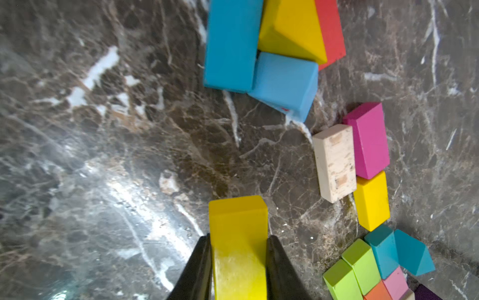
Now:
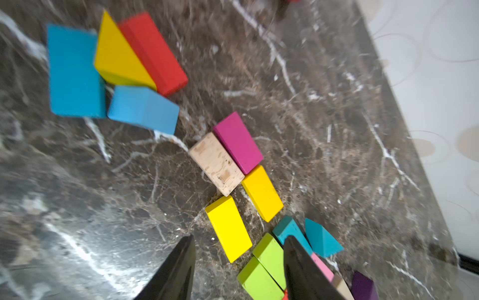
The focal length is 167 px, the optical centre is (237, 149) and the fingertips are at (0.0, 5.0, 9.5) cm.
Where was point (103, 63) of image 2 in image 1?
[284, 24]
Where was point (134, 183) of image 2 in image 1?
[257, 172]
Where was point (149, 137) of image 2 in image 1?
[280, 122]
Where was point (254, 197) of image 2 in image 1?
[366, 204]
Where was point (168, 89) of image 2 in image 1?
[323, 65]
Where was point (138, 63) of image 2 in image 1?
[318, 28]
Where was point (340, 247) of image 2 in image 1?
[433, 266]
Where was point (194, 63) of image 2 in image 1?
[344, 30]
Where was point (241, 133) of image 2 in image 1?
[377, 130]
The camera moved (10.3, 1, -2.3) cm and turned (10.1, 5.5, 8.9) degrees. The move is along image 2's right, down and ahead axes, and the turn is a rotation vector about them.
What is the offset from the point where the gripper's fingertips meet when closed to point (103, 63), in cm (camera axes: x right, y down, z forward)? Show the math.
In image 1: (284, 24)
Lens distortion: small
Corrected for the turn = (284, 24) rotated by (-10.1, -5.5, -8.9) degrees = (248, 63)
Parallax in x = 248 - 103 = 145 px
Pixels from centre = 248 - 237 = 11 px
Depth = (focal length × move right - pixels from centre × move ahead) / parallax = (167 × 10.3 - 11 × (-2.3)) / 145 = (1720.1 - (-25.3)) / 145 = 1745.4 / 145 = 12.0 cm
Right of the camera ≈ -9.6 cm
Down from the camera ≈ -5.9 cm
From the fingertips = (right, down, depth) - fingertips = (-9.6, -5.9, 12.0) - (0.0, 5.0, 9.5) = (-9.6, -10.9, 2.5) cm
Between the fingers? no
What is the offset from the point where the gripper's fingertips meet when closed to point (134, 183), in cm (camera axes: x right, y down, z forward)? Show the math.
In image 1: (257, 172)
Lens distortion: small
Corrected for the turn = (257, 172) rotated by (-10.1, -5.5, -8.9) degrees = (247, 200)
Parallax in x = 247 - 134 = 113 px
Pixels from centre = 247 - 237 = 10 px
Depth = (focal length × move right - pixels from centre × move ahead) / parallax = (167 × 10.3 - 10 × (-2.3)) / 113 = (1720.1 - (-23)) / 113 = 1743.1 / 113 = 15.4 cm
Right of the camera ≈ -9.5 cm
Down from the camera ≈ 2.9 cm
From the fingertips = (right, down, depth) - fingertips = (-9.5, 2.9, 15.4) - (0.0, 5.0, 9.5) = (-9.5, -2.1, 5.9) cm
Between the fingers? no
